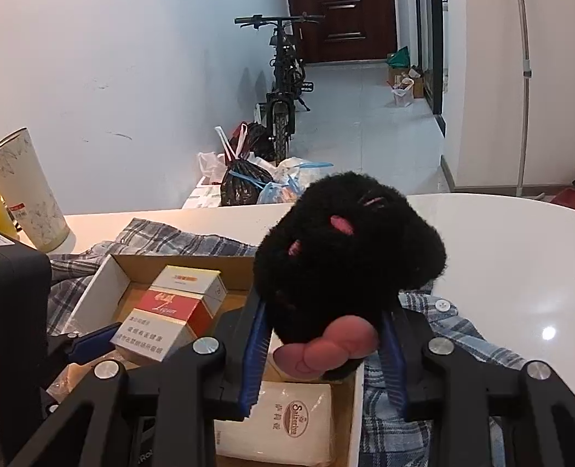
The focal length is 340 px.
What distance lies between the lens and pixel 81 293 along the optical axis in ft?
1.005

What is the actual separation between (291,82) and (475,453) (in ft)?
7.633

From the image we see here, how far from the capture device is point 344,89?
9.203 ft

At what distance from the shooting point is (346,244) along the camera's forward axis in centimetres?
9.4

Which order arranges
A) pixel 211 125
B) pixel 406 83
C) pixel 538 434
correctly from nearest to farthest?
pixel 538 434, pixel 211 125, pixel 406 83

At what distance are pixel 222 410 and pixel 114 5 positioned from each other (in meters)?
1.350

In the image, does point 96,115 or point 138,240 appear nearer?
point 138,240

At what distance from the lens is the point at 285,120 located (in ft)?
5.719

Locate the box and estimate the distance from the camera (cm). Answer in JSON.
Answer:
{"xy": [101, 296], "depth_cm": 28.0}

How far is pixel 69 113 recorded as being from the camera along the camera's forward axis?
83.3 centimetres

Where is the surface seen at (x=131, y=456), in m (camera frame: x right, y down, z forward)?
(-0.036, 0.051, 0.058)

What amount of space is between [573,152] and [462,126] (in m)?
0.600

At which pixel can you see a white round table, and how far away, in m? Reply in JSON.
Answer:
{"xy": [566, 285], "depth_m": 0.229}

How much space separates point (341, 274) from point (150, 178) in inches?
52.61

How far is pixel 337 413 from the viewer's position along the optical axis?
18.9 centimetres

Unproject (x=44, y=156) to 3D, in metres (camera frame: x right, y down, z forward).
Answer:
(-0.705, -0.194, 0.761)

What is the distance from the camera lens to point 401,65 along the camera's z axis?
2654 millimetres

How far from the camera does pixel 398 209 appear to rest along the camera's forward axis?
3.81 inches

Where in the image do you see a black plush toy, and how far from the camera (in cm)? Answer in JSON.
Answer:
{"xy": [347, 252], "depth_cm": 9.4}

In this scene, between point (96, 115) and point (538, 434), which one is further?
point (96, 115)
